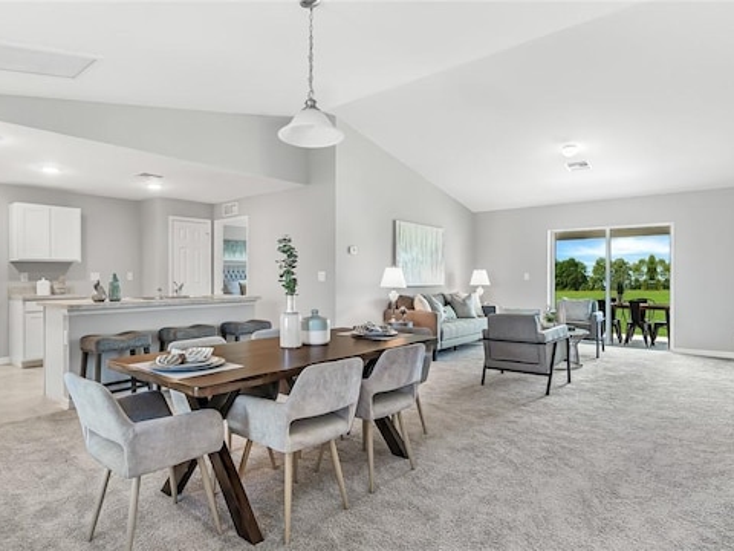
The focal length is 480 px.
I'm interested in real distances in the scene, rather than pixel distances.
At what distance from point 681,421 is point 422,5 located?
366cm

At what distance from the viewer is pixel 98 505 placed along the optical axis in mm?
2056

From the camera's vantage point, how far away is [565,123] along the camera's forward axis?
17.8 ft

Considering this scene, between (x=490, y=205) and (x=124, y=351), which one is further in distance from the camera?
(x=490, y=205)

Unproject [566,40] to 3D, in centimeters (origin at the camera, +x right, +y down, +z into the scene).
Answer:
(161, -190, 399)

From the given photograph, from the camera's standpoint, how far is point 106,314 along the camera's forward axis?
434 centimetres

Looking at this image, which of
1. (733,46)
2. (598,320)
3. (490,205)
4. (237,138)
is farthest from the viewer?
(490,205)

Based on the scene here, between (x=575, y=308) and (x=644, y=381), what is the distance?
84.8 inches

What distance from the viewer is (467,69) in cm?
460

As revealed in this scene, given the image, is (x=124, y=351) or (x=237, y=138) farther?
(x=237, y=138)

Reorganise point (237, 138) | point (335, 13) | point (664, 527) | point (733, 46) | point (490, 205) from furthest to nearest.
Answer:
point (490, 205), point (237, 138), point (733, 46), point (335, 13), point (664, 527)

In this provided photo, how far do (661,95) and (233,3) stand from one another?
4.03 m

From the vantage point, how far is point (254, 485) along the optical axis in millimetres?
2617

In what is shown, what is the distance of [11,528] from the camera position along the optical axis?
6.95 feet

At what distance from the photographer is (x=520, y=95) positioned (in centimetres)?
494

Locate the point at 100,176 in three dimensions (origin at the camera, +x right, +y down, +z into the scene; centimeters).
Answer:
(-314, -116, 559)

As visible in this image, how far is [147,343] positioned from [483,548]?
333 centimetres

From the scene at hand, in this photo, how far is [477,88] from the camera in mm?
4902

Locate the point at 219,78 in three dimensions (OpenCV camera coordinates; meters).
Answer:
(-1.26, -1.67, 4.08)

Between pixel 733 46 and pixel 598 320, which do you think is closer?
pixel 733 46

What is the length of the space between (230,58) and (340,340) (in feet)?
7.58

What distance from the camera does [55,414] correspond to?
3.80 meters

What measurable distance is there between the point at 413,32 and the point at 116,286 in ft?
11.2
